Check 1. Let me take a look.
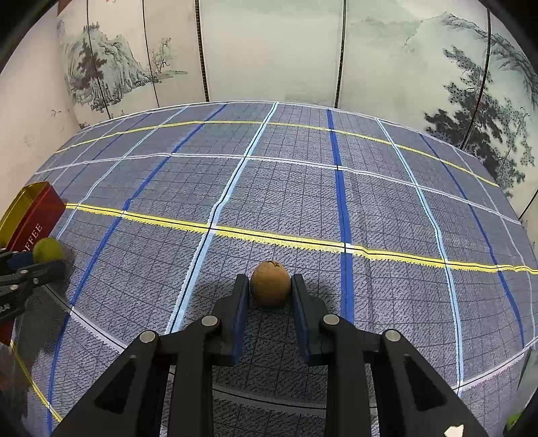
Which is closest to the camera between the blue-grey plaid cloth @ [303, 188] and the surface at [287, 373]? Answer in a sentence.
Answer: Weighing the blue-grey plaid cloth @ [303, 188] against the surface at [287, 373] for camera distance, the nearer is the surface at [287, 373].
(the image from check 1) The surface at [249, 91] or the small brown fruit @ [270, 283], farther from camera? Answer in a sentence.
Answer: Of the surface at [249, 91] and the small brown fruit @ [270, 283], the camera is farther from the surface at [249, 91].
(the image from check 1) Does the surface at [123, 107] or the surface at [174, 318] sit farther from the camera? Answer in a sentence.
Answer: Of the pair the surface at [123, 107] and the surface at [174, 318], the one farther out is the surface at [123, 107].
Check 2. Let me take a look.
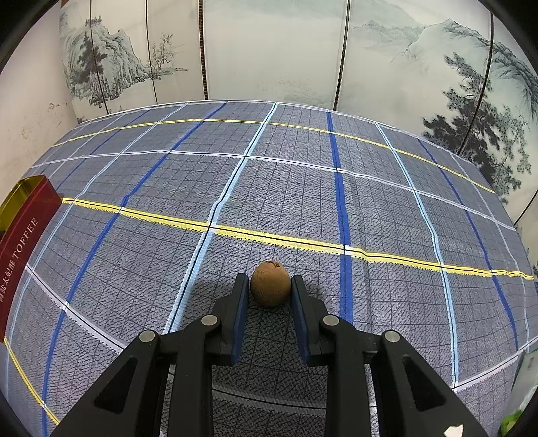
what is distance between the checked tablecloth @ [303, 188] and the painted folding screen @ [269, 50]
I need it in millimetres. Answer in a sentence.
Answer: The real-world distance between the checked tablecloth @ [303, 188] and the painted folding screen @ [269, 50] is approximately 641 mm.
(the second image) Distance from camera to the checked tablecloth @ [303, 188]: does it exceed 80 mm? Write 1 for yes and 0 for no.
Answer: 1
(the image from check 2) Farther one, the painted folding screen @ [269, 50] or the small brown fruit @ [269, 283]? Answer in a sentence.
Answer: When the painted folding screen @ [269, 50] and the small brown fruit @ [269, 283] are compared by camera distance, the farther is the painted folding screen.
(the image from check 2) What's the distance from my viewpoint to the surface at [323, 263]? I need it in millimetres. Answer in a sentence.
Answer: The camera's distance to the surface at [323, 263] comes out to 139 mm.
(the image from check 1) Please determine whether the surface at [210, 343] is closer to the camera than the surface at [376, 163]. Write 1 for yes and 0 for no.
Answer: 1
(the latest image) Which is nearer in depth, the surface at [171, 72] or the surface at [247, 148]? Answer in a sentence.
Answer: Looking at the surface at [171, 72] and the surface at [247, 148], the camera sits closer to the surface at [247, 148].
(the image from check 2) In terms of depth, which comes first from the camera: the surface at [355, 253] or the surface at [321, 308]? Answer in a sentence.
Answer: Looking at the surface at [355, 253] and the surface at [321, 308], the camera sits closer to the surface at [321, 308].
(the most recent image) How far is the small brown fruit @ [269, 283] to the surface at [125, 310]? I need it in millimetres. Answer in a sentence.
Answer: The straight-line distance between the small brown fruit @ [269, 283] and the surface at [125, 310] is 103 mm.
